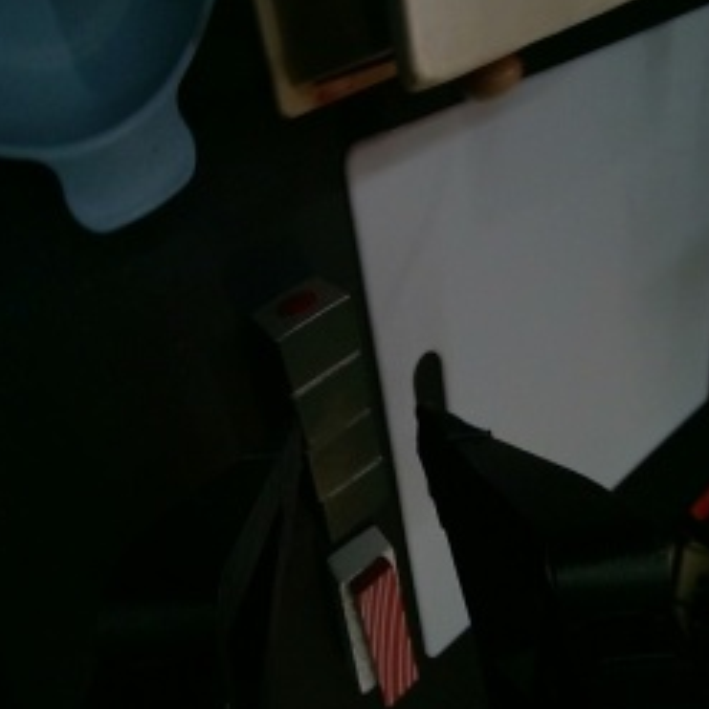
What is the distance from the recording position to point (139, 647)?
68mm

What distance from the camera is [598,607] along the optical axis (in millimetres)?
72

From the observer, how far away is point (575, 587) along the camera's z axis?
0.234 feet

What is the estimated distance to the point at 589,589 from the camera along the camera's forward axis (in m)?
0.07

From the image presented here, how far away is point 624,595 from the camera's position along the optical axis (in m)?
0.07

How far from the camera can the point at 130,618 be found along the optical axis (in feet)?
0.22
